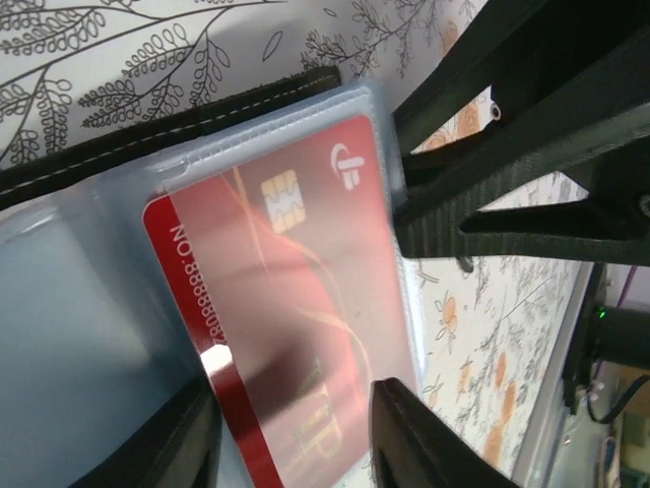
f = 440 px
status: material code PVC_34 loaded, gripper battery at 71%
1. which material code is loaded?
PVC_34
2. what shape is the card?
rectangle with rounded corners
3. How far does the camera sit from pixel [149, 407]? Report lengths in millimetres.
~87 mm.
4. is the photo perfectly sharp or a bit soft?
a bit soft
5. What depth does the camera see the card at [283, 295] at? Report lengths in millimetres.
~92 mm.
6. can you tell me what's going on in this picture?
black gripper fingers are around a red and pink chip card in a clear plastic sleeve, lying on a cloth with a leafy pattern.
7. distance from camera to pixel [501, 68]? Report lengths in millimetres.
~124 mm.
